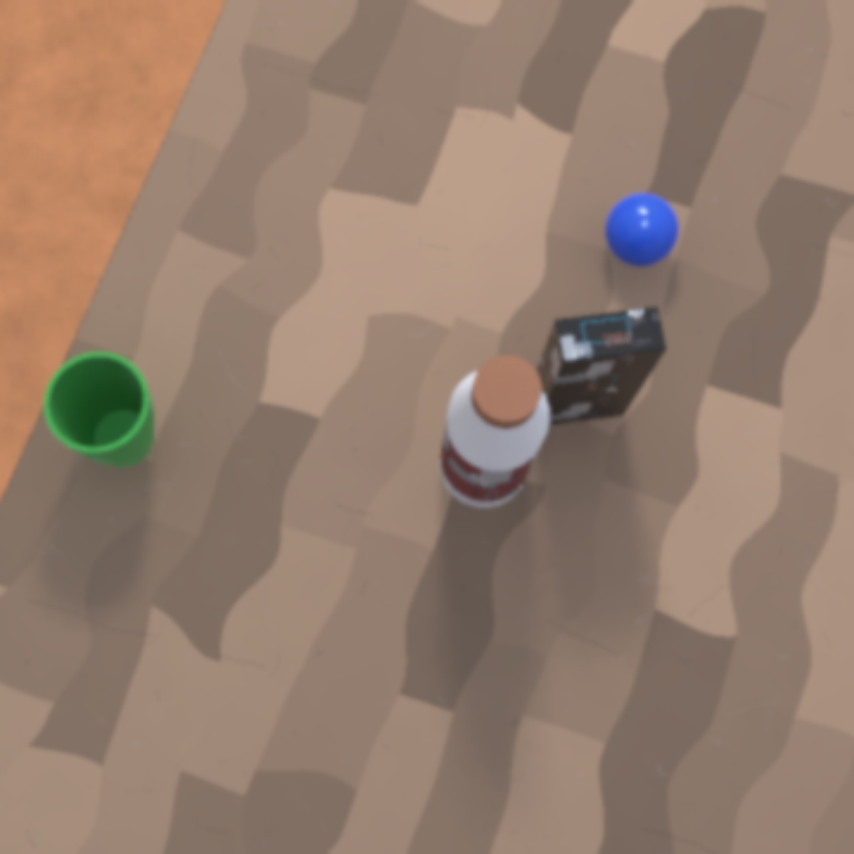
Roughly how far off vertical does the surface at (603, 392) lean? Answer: 0°
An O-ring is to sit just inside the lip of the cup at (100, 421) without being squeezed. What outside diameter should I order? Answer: 4.6 centimeters
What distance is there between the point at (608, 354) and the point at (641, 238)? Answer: 12.5 centimeters
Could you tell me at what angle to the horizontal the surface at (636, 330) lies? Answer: 0°
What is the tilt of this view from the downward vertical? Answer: 16°
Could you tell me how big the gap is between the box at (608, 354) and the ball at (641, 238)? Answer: 6.1 centimeters
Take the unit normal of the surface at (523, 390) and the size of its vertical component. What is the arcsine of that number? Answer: 90°
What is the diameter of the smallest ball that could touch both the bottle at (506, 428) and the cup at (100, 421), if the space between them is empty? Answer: 14.5 centimeters
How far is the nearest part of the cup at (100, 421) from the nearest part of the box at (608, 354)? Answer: 19.6 centimeters
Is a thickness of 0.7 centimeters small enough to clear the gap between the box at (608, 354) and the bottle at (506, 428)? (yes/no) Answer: Yes
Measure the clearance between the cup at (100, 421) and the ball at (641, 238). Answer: 26.1 centimeters
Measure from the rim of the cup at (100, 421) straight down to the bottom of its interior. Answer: 6.6 centimeters
